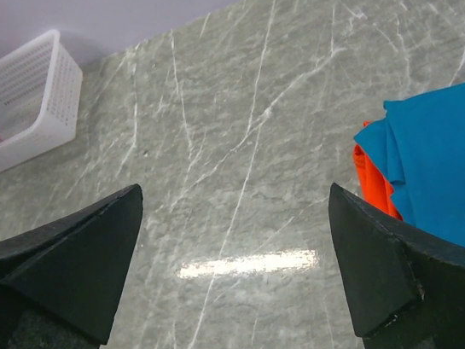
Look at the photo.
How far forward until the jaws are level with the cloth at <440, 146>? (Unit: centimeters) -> About 12.9 centimeters
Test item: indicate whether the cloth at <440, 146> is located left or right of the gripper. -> Right
